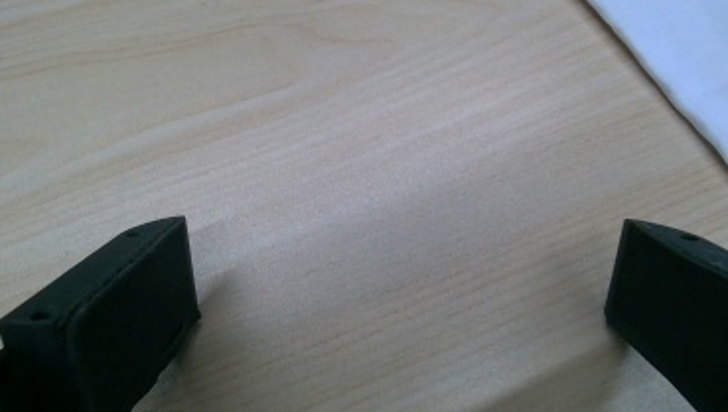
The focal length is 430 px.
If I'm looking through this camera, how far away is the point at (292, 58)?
~5.2 in.
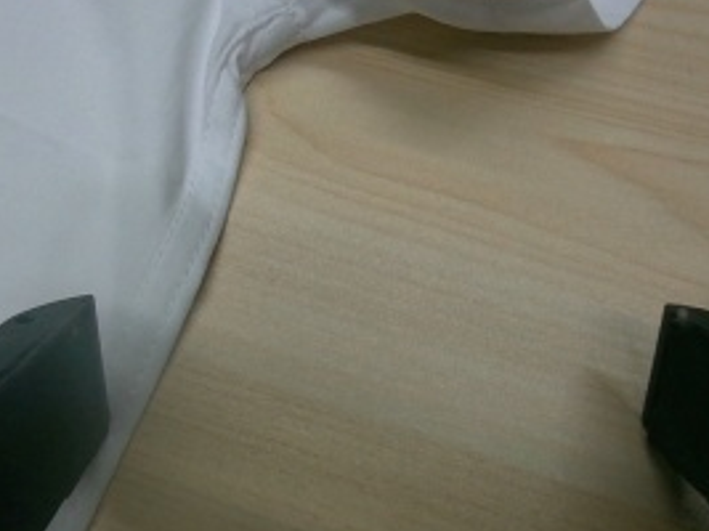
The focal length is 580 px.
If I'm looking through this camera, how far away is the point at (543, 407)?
~4.0 in.
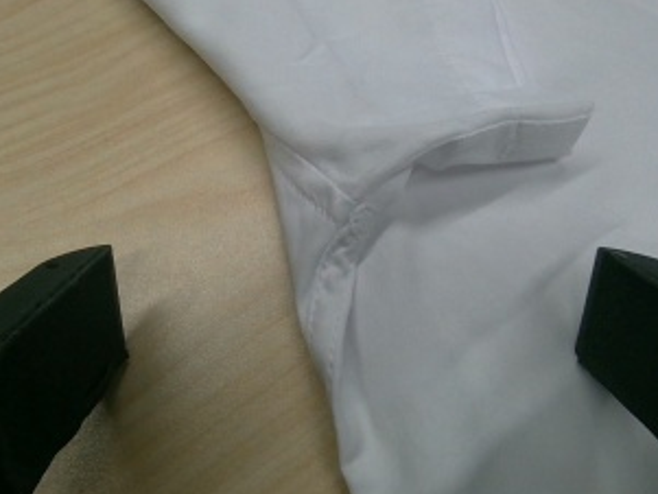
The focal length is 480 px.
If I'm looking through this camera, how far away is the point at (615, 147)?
~4.3 in.
